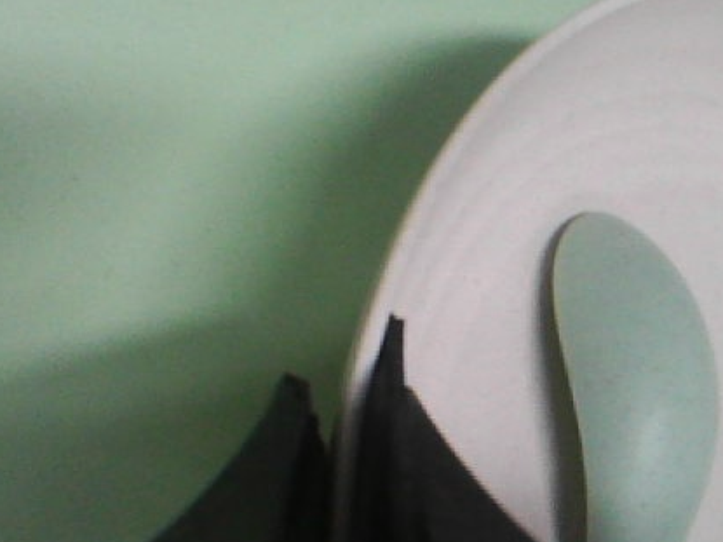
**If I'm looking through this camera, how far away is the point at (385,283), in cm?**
13.2 centimetres

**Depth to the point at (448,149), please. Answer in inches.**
5.9 inches

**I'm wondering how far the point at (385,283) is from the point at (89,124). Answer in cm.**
7.2 centimetres

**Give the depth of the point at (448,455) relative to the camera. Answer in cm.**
10.1 centimetres

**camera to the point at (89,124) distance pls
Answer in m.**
0.165 metres

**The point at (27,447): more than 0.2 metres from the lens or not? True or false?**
false

